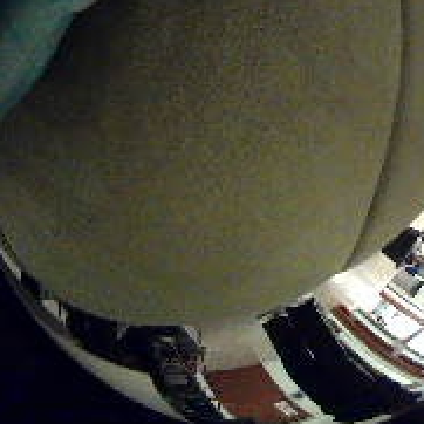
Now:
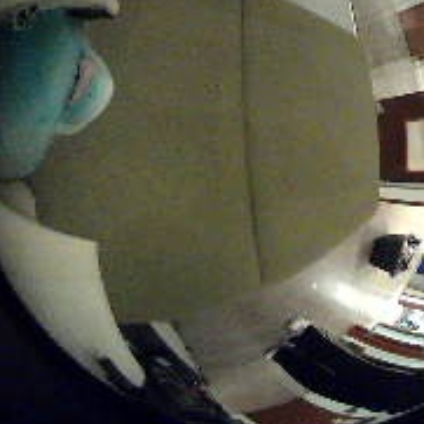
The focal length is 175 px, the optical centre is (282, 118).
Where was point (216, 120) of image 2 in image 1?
[374, 33]
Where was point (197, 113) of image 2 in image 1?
[357, 10]
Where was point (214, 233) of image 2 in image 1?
[332, 213]
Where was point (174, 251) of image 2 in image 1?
[268, 250]
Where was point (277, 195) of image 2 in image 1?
[396, 163]
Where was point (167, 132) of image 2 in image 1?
[315, 18]
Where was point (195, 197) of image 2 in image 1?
[330, 155]
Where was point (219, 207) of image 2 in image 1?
[350, 173]
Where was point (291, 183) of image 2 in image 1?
[407, 150]
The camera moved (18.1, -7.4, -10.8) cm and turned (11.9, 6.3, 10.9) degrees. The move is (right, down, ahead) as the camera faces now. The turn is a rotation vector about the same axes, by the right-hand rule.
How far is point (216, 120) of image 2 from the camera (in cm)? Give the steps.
Match in image 1: (374, 33)
Lens distortion: too large to triangulate
Depth by eye ≈ 29.9 cm
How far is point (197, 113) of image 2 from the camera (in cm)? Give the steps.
Match in image 1: (357, 10)
Lens distortion: too large to triangulate
Depth by eye ≈ 28.0 cm
